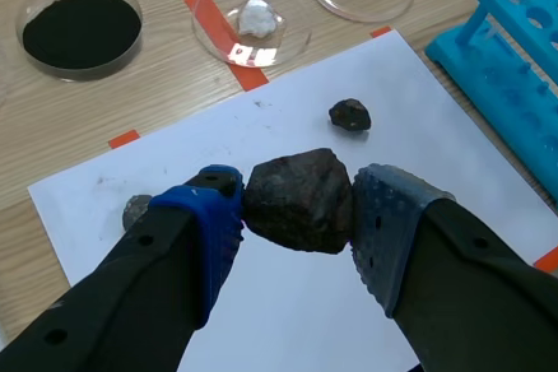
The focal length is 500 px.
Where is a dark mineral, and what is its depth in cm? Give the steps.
Location: (297, 199)
Endpoints: (243, 201), (352, 201)
Size in the image = 352 - 243 = 109 px
Actual size: about 3.0 cm
Distance from the camera = focal length * actual size / size in the image = 500 * 3.0 / 109 = 13.8 cm
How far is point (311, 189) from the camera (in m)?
0.131
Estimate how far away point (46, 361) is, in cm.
7.2
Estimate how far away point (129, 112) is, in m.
0.339
